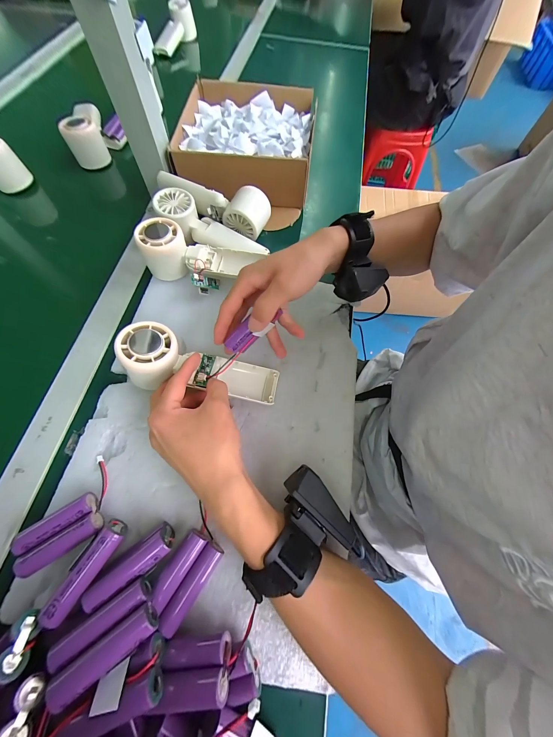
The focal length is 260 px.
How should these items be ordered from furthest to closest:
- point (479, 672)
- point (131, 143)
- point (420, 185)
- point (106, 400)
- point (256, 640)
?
point (420, 185) > point (131, 143) > point (106, 400) > point (256, 640) > point (479, 672)

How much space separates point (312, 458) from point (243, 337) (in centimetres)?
14.4

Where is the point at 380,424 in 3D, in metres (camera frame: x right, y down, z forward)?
(0.154, 0.083, 0.389)

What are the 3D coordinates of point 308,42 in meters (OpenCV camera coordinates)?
(0.085, -0.876, 0.706)

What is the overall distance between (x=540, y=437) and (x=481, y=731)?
177mm

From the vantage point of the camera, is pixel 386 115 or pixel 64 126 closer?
pixel 64 126

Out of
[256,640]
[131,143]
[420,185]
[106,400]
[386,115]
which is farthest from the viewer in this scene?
[420,185]

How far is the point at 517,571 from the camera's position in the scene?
17.8cm

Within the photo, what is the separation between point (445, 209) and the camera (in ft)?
1.007

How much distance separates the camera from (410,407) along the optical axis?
305 millimetres

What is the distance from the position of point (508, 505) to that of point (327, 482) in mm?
141

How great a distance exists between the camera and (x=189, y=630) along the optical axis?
212 millimetres

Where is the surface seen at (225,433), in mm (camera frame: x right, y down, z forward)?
(-42, 54, 217)

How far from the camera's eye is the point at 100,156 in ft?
1.484

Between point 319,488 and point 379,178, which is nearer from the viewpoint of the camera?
point 319,488

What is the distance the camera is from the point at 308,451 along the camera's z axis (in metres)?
0.276

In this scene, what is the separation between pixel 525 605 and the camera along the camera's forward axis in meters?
0.184

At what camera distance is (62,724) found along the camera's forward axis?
0.169 m

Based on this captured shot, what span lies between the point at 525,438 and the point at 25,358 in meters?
0.796

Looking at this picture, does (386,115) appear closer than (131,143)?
No

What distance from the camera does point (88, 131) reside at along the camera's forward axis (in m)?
0.427

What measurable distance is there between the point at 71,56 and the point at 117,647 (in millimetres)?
974

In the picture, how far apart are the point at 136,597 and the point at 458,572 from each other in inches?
10.74
